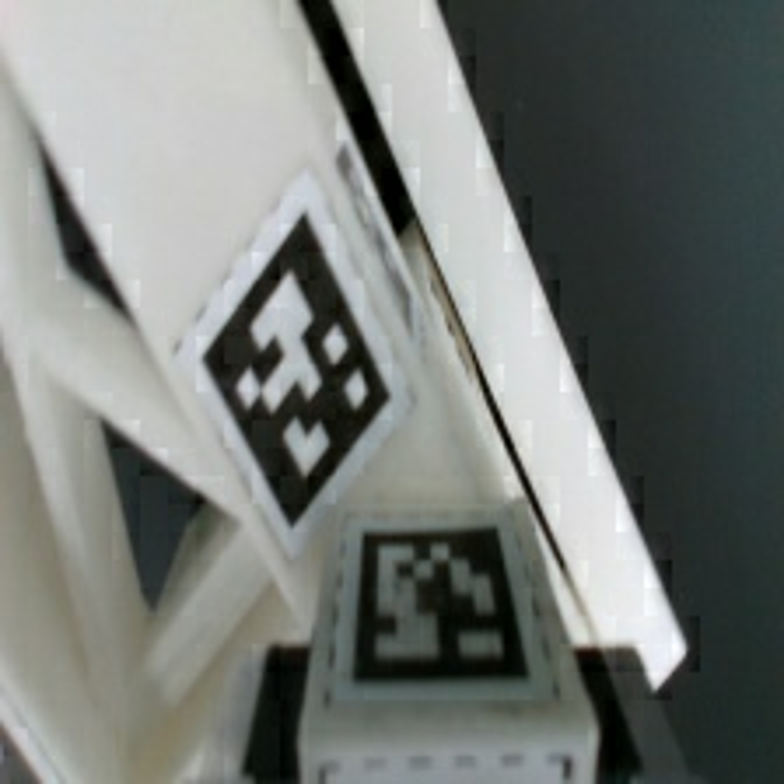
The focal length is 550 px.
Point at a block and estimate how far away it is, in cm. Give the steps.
Pixel: (442, 652)
Endpoints: (313, 645), (568, 645)
Size in the image = 568 − 313 = 255 px
Physical size ≈ 3.0 cm
Distance = focal length × physical size / size in the image = 550 × 3.0 / 255 = 6.5 cm
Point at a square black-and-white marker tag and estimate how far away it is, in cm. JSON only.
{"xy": [292, 362], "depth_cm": 8.1}
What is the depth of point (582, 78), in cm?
16.9
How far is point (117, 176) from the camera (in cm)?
7.5
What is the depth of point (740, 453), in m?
0.194
